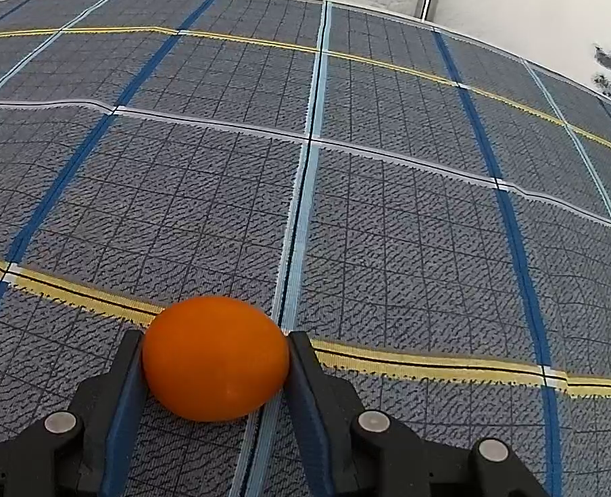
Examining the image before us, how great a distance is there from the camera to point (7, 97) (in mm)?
193

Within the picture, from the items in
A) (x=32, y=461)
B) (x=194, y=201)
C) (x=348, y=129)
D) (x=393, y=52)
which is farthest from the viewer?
(x=393, y=52)

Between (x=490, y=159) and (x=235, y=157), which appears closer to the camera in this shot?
(x=235, y=157)

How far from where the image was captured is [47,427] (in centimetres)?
6.5

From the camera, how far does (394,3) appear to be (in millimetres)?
623

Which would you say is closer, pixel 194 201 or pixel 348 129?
pixel 194 201

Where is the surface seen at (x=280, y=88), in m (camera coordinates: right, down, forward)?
(-0.011, -0.091, 0.226)

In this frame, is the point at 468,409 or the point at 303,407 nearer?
the point at 303,407

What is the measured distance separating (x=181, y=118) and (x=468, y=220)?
0.148 meters

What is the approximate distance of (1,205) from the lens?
0.142 m

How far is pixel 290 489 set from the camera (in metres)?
0.103

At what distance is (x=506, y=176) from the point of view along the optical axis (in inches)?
8.35

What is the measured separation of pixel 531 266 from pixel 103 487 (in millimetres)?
184

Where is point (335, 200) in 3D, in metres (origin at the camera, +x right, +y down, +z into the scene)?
(0.013, -0.020, 0.176)

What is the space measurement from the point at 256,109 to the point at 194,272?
0.107 meters

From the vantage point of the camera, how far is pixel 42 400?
4.00 inches

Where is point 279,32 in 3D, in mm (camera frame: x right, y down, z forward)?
(-13, -160, 280)

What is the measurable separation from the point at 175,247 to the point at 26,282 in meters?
0.058

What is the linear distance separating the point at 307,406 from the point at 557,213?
0.618 ft

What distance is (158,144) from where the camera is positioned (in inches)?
7.10

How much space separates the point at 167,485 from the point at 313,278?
0.085m

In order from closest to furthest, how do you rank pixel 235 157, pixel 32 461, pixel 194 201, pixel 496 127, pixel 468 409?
pixel 32 461 < pixel 468 409 < pixel 194 201 < pixel 235 157 < pixel 496 127

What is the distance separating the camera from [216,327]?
0.328 ft
